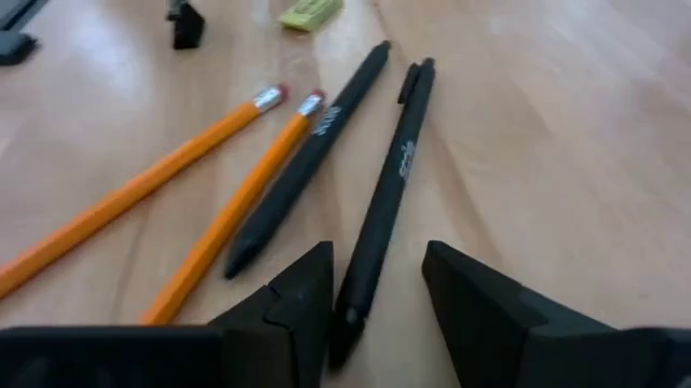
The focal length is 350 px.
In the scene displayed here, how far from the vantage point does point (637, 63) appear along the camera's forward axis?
0.149 metres

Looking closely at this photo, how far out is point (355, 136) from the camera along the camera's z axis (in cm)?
12.6

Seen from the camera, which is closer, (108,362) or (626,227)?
(108,362)

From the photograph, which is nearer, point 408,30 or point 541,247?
point 541,247

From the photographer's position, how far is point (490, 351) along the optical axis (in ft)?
0.202

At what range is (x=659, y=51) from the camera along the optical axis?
155 mm

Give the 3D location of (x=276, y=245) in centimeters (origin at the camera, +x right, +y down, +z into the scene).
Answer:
(-2.1, 1.5, 10.3)

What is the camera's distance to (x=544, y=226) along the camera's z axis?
10.0 centimetres

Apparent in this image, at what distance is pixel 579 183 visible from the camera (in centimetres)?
11.0

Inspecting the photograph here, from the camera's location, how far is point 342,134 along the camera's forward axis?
12.7 centimetres

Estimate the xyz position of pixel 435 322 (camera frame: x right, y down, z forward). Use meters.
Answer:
(0.022, 0.031, 0.086)

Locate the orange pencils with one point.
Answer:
[232, 210]

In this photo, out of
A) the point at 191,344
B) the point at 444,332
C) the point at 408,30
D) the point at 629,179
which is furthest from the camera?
the point at 408,30

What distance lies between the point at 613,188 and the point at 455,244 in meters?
0.057

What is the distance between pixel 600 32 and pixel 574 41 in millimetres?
18

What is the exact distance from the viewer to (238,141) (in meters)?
0.131

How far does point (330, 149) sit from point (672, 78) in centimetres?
14.6

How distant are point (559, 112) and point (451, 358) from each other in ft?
0.331
